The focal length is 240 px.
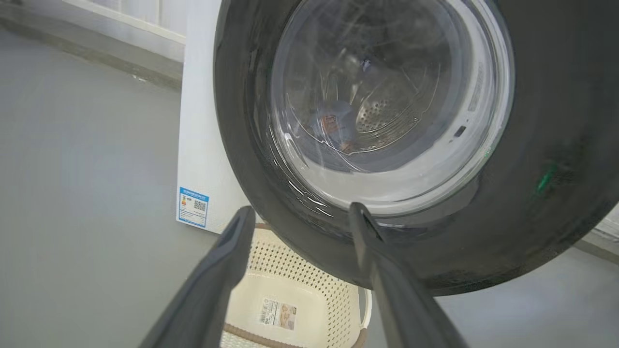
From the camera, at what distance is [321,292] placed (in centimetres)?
54.3

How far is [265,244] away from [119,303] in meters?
0.277

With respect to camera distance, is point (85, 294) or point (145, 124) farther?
point (145, 124)

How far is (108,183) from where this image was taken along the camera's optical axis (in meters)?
0.592

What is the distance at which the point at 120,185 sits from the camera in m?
0.603

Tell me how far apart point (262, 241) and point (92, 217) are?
383 mm

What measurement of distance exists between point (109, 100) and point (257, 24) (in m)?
0.847

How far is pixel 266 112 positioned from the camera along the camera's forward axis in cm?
39.1

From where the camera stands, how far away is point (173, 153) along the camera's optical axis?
749 millimetres

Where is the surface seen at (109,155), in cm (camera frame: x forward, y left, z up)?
(66.1, 56.2, 3.8)

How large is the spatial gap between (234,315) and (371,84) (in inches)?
19.63

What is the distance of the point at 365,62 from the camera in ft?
1.224

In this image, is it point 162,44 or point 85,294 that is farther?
point 162,44

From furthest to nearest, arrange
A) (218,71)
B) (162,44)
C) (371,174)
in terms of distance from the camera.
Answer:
(162,44)
(371,174)
(218,71)

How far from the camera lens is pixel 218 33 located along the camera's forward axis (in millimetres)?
327

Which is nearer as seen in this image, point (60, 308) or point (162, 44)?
point (60, 308)

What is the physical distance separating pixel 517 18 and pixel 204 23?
42.3 cm

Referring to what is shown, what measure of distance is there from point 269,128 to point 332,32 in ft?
0.586

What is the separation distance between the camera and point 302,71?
38.1 centimetres

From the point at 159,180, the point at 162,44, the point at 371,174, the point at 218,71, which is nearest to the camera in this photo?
the point at 218,71

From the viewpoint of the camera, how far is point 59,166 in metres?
0.576

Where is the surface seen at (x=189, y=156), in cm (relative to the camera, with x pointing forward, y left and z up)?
(45.7, 22.7, 2.4)

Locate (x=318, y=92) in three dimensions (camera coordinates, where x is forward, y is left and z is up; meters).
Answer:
(0.401, -0.021, 0.131)
